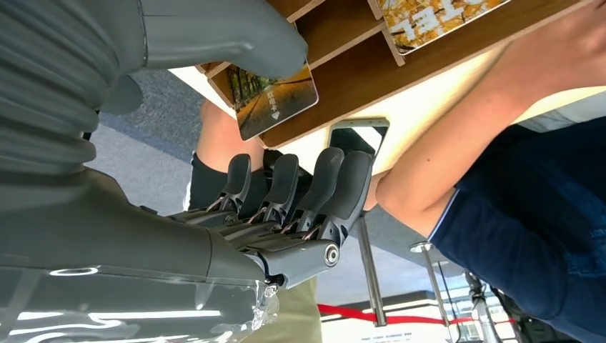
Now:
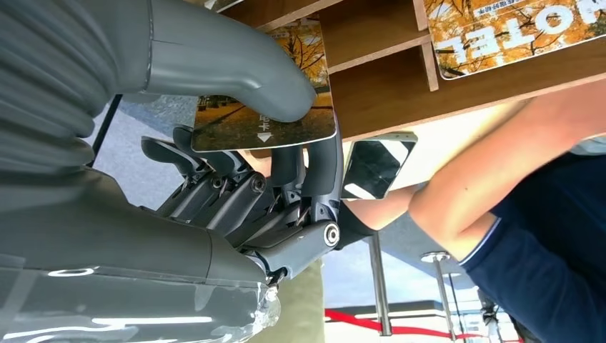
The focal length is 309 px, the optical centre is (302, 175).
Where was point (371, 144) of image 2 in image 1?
[347, 132]
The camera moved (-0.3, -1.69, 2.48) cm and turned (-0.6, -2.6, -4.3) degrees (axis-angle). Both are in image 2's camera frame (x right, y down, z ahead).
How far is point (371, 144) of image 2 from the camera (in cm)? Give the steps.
In image 1: (347, 132)
Lens distortion: small
With the camera's turn undone = (347, 132) rotated by (0.6, 2.6, 4.3) degrees = (365, 132)
Disparity in y = 132 - 144 = -12 px
Pixels from centre = 132 - 175 = -43 px
Depth = (focal length * move down - pixels from centre * move ahead) / disparity = (309 * (-1.69) - (-43) * 2.48) / (-12) = (-522.21 - (-106.64)) / (-12) = -415.57 / (-12) = 34.6 cm
